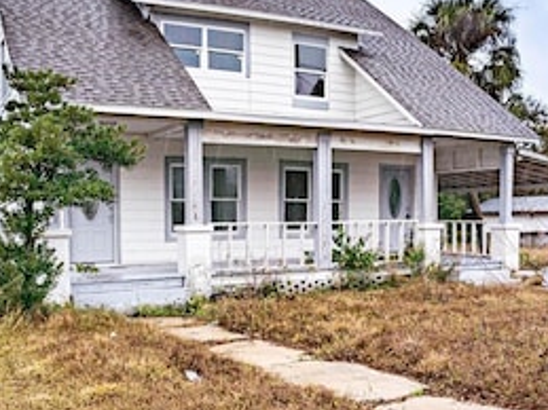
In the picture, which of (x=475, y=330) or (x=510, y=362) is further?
(x=475, y=330)

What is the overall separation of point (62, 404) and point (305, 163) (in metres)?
10.4

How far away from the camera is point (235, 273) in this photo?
11.1 meters

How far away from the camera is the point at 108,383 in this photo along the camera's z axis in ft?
16.7

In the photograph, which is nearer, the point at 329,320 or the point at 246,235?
the point at 329,320

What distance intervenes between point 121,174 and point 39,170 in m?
4.02

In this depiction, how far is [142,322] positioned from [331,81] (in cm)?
785

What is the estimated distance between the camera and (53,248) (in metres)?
9.24

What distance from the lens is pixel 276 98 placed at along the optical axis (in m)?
13.7

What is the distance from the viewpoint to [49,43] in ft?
36.2

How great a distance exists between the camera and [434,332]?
22.9ft

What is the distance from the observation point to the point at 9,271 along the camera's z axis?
27.0 feet

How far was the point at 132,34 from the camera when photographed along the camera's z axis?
1221 centimetres

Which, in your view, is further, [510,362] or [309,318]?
[309,318]

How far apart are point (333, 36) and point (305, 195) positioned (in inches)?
140

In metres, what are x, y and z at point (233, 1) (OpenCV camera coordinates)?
(-0.85, -4.25, 13.90)

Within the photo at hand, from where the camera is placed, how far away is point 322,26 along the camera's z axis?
1381 cm

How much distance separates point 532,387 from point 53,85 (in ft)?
21.8

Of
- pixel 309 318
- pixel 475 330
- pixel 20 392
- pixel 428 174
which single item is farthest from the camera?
pixel 428 174

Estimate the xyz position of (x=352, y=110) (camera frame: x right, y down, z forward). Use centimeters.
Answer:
(176, -209, 1474)

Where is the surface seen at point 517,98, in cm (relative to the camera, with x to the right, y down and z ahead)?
(1002, -433, 2706)

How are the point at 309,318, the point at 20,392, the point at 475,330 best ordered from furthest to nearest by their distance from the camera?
the point at 309,318
the point at 475,330
the point at 20,392

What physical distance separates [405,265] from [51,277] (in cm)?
699
